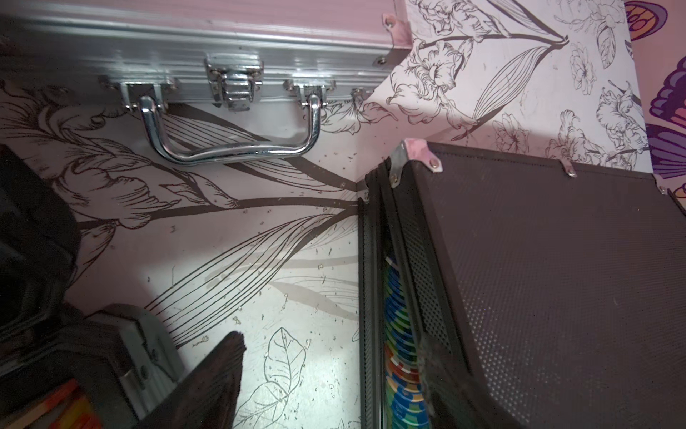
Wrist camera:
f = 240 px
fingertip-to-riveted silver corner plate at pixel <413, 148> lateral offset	right by 4.7 centimetres
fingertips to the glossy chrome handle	12.4 centimetres
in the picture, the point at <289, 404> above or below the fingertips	below
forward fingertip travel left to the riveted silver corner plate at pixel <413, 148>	7.7 centimetres
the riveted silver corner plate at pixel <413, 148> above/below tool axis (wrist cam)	up by 5.5 centimetres
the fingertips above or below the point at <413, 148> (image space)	below
